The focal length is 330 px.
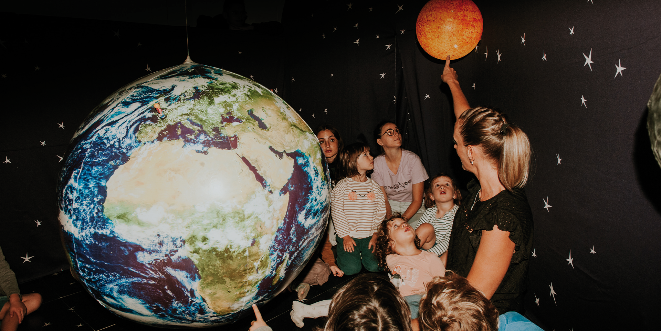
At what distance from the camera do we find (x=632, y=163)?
5.15 feet

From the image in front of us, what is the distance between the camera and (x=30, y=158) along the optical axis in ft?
10.3

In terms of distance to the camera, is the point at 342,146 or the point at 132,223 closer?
the point at 132,223

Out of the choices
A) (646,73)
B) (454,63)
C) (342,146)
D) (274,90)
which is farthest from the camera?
(274,90)

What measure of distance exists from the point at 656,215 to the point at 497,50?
1.57 meters

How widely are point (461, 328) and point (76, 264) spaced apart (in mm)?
1341

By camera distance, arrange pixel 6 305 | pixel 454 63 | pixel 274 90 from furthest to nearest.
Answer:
pixel 274 90, pixel 454 63, pixel 6 305

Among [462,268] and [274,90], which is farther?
[274,90]

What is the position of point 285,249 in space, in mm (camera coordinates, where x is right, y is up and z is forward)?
(-149, -280, 1089)

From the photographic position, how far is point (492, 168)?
1578mm

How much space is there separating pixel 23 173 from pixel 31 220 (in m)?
0.46

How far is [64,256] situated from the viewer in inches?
134

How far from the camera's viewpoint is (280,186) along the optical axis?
3.39 ft

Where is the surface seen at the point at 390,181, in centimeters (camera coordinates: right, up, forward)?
(66, -18, 361)

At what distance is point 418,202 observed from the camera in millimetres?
3471

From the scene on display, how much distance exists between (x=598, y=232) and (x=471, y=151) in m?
0.89

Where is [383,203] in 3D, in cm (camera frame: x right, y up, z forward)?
(54, -39, 332)

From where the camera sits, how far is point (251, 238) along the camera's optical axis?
0.99 m

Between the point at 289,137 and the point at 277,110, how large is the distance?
11cm

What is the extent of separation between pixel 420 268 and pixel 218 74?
194cm

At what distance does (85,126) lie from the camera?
1.08m

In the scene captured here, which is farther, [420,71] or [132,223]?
[420,71]

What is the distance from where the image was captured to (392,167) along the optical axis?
11.8 ft
